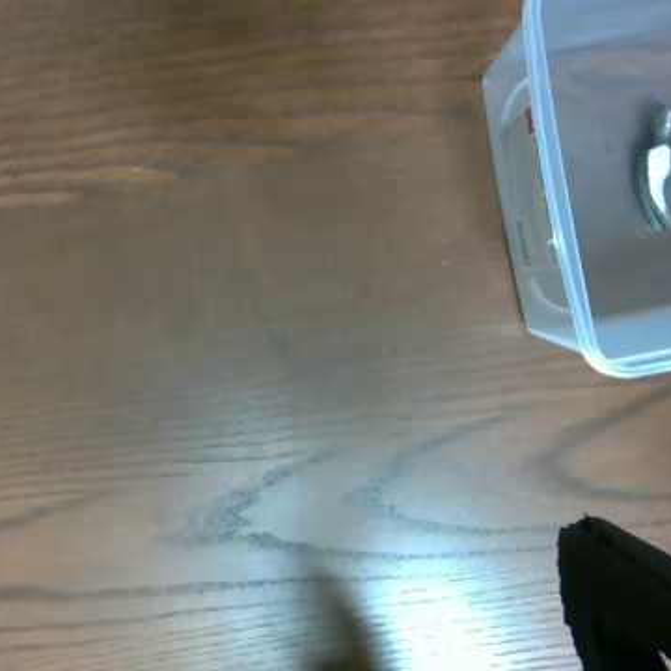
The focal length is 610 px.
The hammer is positioned to the gripper's right.
Measured along the approach axis, the fingertips are short of the hammer by 29 cm.
